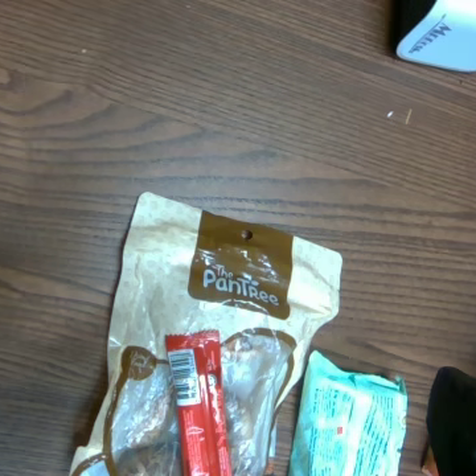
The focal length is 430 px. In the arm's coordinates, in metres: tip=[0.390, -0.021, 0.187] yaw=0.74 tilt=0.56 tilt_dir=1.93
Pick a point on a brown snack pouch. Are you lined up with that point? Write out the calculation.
Brown snack pouch: at (222, 275)
Where the gripper would land: (129, 310)
Offset right in the image ≈ 0.057 m
Offset up in the image ≈ 0.022 m
Image right, in the arm's axes = (cos(yaw), sin(yaw)) = (cos(0.74), sin(0.74)) = (0.738, 0.674)
Image up, in the arm's axes = (-sin(yaw), cos(yaw)) = (-0.674, 0.738)
Move = offset right × image right + offset up × image up = 0.057 × (0.738, 0.674) + 0.022 × (-0.674, 0.738) = (0.027, 0.055) m
New position = tip + move = (0.390, -0.021) + (0.027, 0.055) = (0.417, 0.034) m
Length of the move = √(0.027² + 0.055²) = 0.061 m
Lined up (within 0.02 m)? 0.061 ≥ 0.02, so no
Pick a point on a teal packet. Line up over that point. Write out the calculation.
Teal packet: at (351, 421)
Where the gripper would land: (129, 310)
Offset right in the image ≈ 0.148 m
Offset up in the image ≈ -0.075 m
Image right, in the arm's axes = (cos(yaw), sin(yaw)) = (cos(0.74), sin(0.74)) = (0.738, 0.674)
Image up, in the arm's axes = (-sin(yaw), cos(yaw)) = (-0.674, 0.738)
Move = offset right × image right + offset up × image up = 0.148 × (0.738, 0.674) + (-0.075) × (-0.674, 0.738) = (0.160, 0.044) m
New position = tip + move = (0.390, -0.021) + (0.160, 0.044) = (0.550, 0.023) m
Length of the move = √(0.160² + 0.044²) = 0.166 m
Lined up already (within 0.02 m)? 0.166 ≥ 0.02, so no
